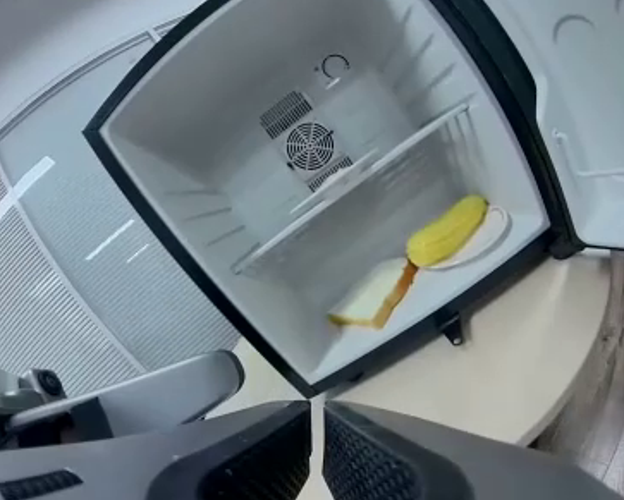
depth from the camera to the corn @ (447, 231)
326 mm from the camera.

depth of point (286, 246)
486 mm from the camera.

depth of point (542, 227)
258 mm from the camera.

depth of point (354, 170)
288 mm from the camera.

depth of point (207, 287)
286 mm from the camera.

